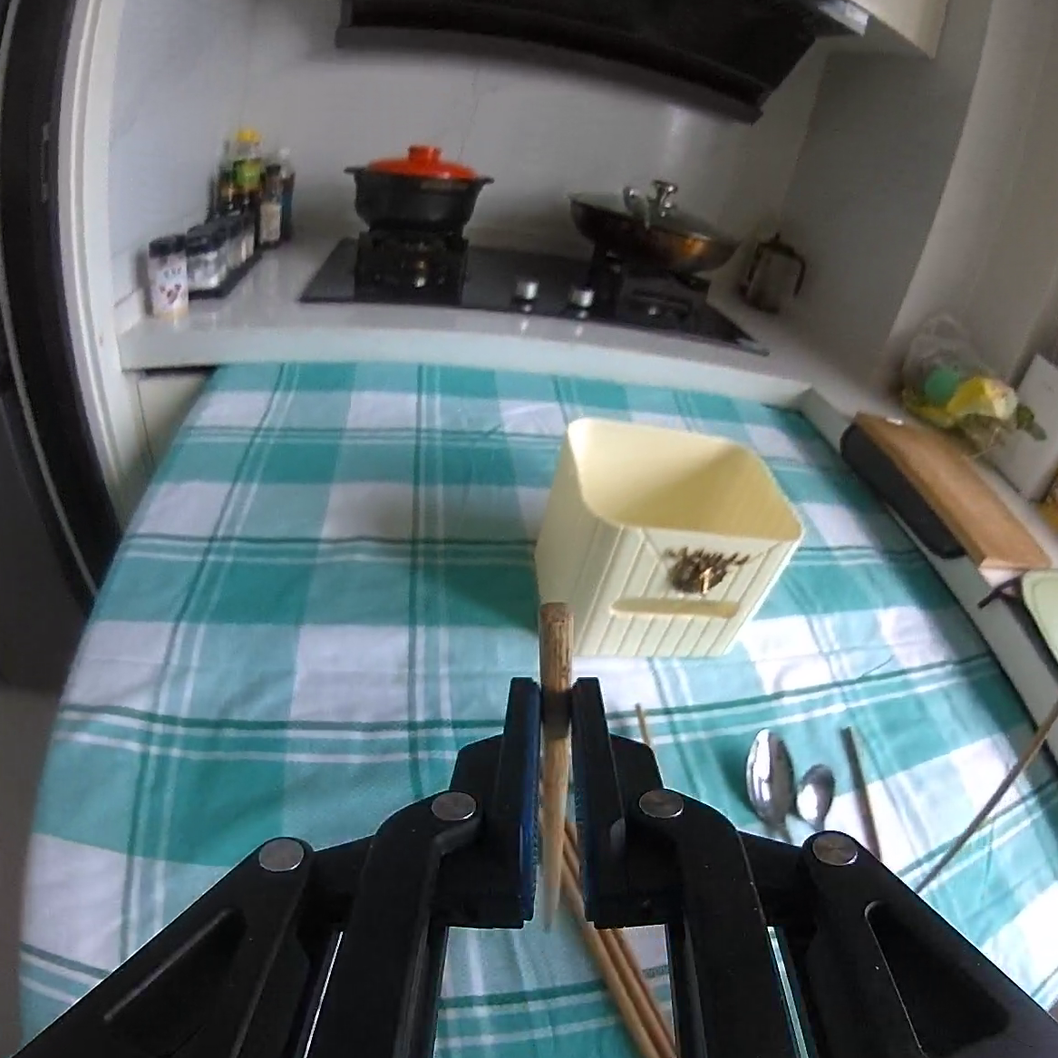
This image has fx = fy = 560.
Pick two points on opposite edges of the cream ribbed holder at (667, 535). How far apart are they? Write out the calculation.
Real size ≈ 18.1 cm
Edges: (649, 657), (687, 432)
Apparent size = √((687 − 649)² + (657 − 432)²) = 228 px
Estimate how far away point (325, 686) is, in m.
0.343
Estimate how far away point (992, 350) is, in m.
0.787
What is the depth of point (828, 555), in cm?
56.9
